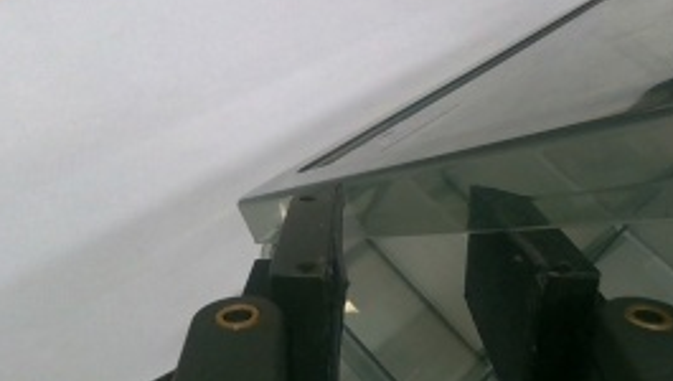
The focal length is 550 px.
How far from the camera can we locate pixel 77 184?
0.194 m

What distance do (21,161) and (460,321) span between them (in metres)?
0.163

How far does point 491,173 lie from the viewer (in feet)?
0.270

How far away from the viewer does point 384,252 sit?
19.9cm

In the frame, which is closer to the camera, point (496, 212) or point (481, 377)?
point (496, 212)

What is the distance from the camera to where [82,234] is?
184 mm

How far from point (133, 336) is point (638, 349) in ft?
0.478

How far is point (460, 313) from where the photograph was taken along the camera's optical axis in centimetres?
18.8

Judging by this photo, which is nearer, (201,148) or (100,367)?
(100,367)

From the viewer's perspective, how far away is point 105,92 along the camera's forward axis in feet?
0.720

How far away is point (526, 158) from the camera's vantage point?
7.7 cm

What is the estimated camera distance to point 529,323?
3.06 inches

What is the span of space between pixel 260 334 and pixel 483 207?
0.129 feet

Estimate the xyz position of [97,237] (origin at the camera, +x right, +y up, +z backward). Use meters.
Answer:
(-0.079, -0.016, -0.185)

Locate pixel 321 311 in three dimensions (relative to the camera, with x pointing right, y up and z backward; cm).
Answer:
(-0.2, -1.7, -7.8)

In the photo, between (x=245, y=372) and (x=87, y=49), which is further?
(x=87, y=49)

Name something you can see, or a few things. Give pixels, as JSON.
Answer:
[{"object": "lid", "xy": [575, 82]}]

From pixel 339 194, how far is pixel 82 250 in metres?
0.109
